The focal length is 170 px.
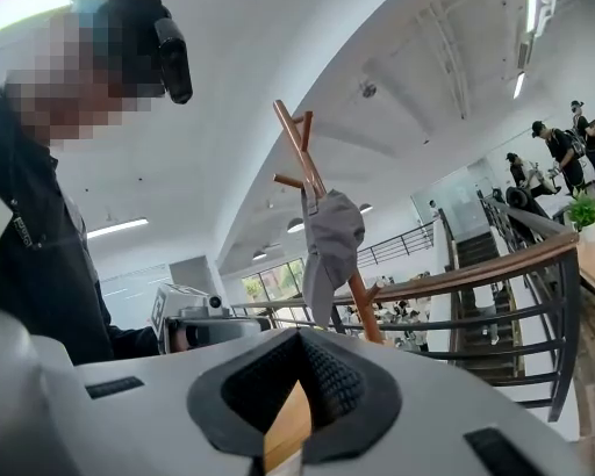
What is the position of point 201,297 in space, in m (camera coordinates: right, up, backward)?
(-0.141, -0.087, -0.232)

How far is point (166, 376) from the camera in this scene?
4.7cm

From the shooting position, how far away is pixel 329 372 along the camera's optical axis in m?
0.072

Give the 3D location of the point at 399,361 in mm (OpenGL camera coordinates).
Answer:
(44, -53, -59)

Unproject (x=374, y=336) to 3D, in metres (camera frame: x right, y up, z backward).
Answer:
(0.155, -0.196, -0.305)

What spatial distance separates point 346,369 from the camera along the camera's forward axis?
0.062 meters

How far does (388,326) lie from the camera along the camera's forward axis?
814 mm

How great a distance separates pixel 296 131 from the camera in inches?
15.51

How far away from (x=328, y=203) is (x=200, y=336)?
286 millimetres

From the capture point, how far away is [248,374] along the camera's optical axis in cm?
6.2

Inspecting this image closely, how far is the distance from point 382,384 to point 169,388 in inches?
3.00

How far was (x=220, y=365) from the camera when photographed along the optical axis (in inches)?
2.36

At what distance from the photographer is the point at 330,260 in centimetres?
28.9

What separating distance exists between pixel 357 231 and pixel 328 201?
0.253 ft

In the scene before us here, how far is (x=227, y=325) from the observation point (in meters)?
0.168

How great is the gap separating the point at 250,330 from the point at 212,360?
0.103 meters
